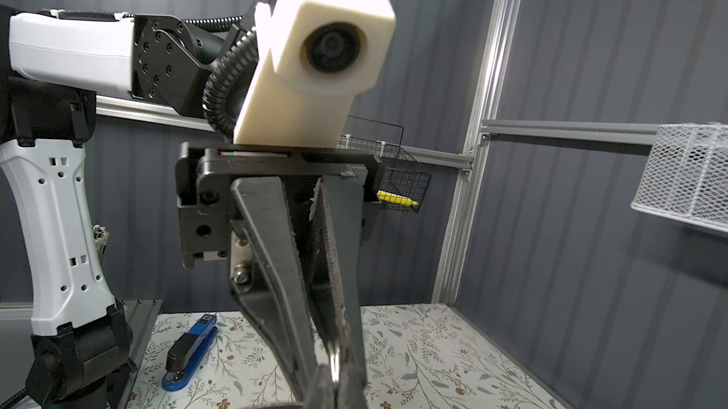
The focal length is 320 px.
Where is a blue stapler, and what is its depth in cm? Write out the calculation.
Position in the image: (189, 349)
Endpoints: (164, 389), (210, 314)
Size in the image = sqrt((210 - 164)^2 + (389 - 314)^2) = 88 px
Actual size ≈ 14.1 cm
Depth = focal length * actual size / size in the image = 320 * 14.1 / 88 = 51.3 cm
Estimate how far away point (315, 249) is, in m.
0.153
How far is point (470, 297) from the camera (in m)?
0.862
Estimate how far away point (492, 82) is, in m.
0.800
